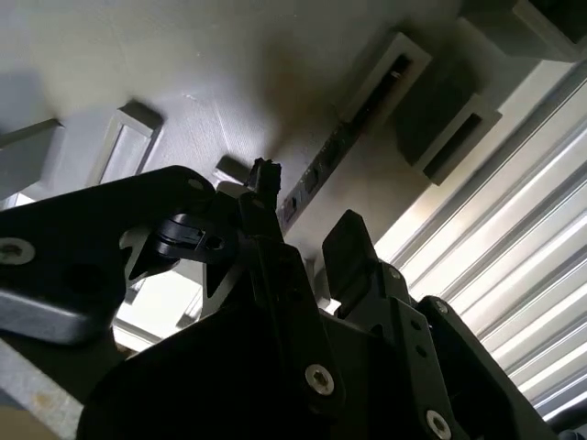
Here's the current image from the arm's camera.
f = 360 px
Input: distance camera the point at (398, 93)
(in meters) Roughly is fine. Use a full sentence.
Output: Looking through the camera, the point at (398, 93) is about 0.13 metres away.
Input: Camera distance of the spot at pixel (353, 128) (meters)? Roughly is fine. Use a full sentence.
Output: The spot at pixel (353, 128) lies at roughly 0.15 metres from the camera.
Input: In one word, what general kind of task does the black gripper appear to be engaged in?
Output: Manipulation
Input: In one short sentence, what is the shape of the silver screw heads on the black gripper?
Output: The silver screw heads are round.
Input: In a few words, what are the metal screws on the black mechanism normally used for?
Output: Fastening parts together
